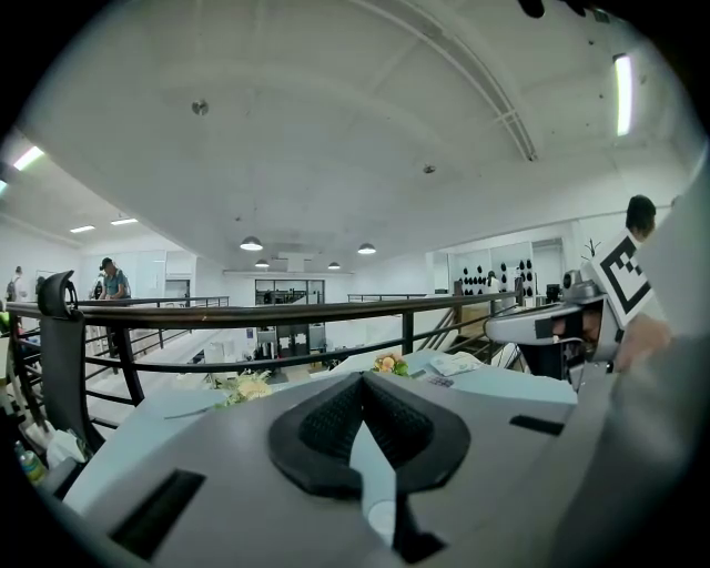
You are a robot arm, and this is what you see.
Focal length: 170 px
How far from the camera would you say the spot at pixel (208, 235) is? Report lengths in meters. A rough figure will do. -> 3.4 m
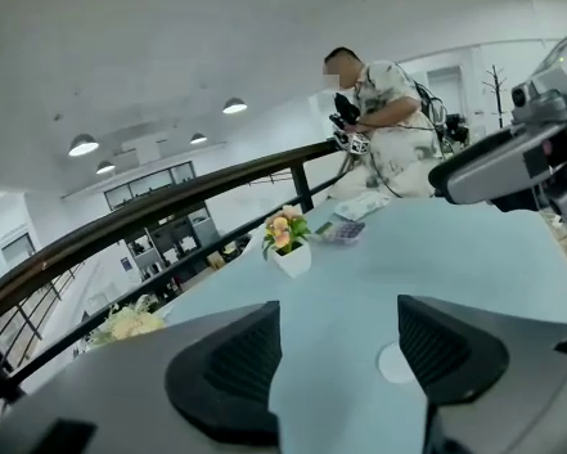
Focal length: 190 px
How far from the camera would you say the spot at pixel (210, 236) is? Report lengths in meters. A rough figure will do. -> 6.9 m
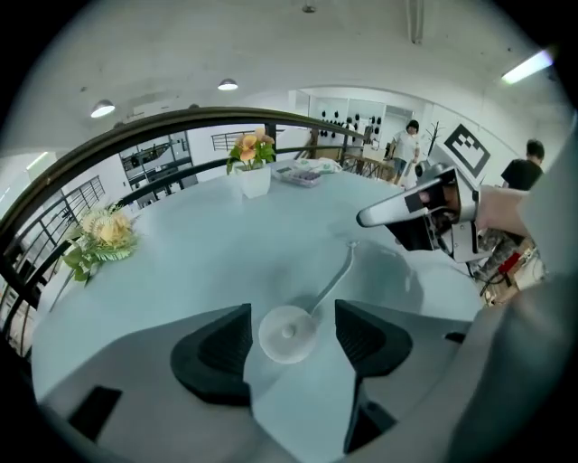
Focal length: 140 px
How far from the camera would you say the spot at pixel (343, 261) is? Report lengths in meters. A rough figure will do. -> 0.2 m
